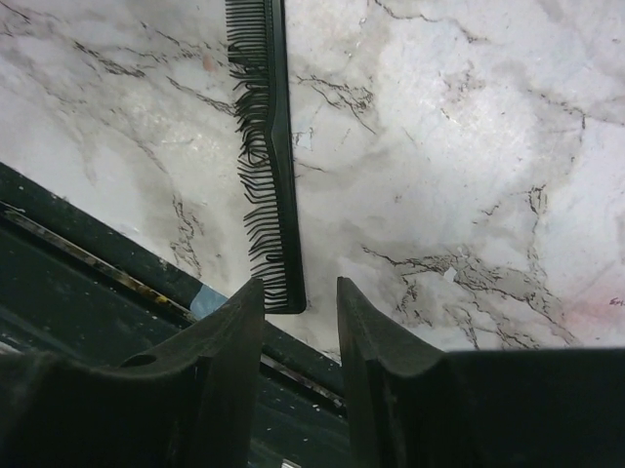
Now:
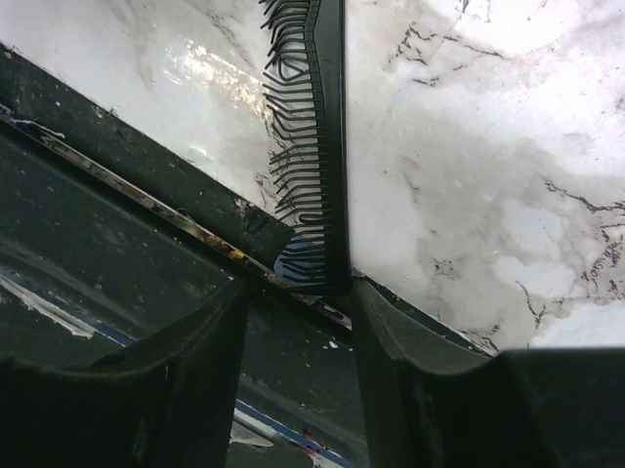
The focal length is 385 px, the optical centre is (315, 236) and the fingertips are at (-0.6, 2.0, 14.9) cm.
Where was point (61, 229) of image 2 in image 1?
[17, 283]
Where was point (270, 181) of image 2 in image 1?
[181, 247]
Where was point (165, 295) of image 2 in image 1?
[102, 333]
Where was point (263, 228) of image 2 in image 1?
[180, 279]
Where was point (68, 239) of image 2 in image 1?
[23, 290]
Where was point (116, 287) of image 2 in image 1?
[62, 328]
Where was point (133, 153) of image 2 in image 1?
[80, 224]
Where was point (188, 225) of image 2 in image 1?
[123, 278]
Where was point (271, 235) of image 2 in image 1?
[187, 284]
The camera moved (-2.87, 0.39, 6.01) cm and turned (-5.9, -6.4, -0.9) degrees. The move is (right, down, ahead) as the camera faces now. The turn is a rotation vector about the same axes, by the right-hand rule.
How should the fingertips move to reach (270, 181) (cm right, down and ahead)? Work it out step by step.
In image 1: (181, 247)
Lens distortion: small
Corrected for the turn = (181, 247) rotated by (5.9, 6.4, 0.9) degrees = (228, 206)
Shift in x = 228 - 270 = -42 px
Pixels from centre = 228 - 315 = -87 px
Depth = (focal length × move right - pixels from centre × move ahead) / shift = (385 × (-2.87) - (-87) × 6.01) / (-42) = (-1104.95 - (-522.87)) / (-42) = -582.08 / (-42) = 13.9 cm
Right of the camera = (x - centre x) × depth / focal length = (270 - 315) × 13.9 / 385 = -1.6 cm
Down from the camera = (y - centre y) × depth / focal length = (181 - 236) × 13.9 / 385 = -2.0 cm
Offset = (right, down, depth) - fingertips = (-1.6, -2.0, 13.9) - (-0.6, 2.0, 14.9) = (-1.0, -4.0, -1.0) cm
Would the fingertips close on that exact spot? no
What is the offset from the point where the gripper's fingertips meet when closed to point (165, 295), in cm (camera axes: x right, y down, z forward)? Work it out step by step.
In image 1: (102, 333)
Lens distortion: small, but there's too little parallax to triangulate reliably
Depth ≈ 16.0 cm
Right of the camera = (x - centre x) × depth / focal length = (165 - 315) × 16.0 / 385 = -6.2 cm
Down from the camera = (y - centre y) × depth / focal length = (295 - 236) × 16.0 / 385 = 2.5 cm
Offset = (right, down, depth) - fingertips = (-6.2, 2.5, 16.0) - (-0.6, 2.0, 14.9) = (-5.6, 0.5, 1.1) cm
Would the fingertips close on that exact spot? no
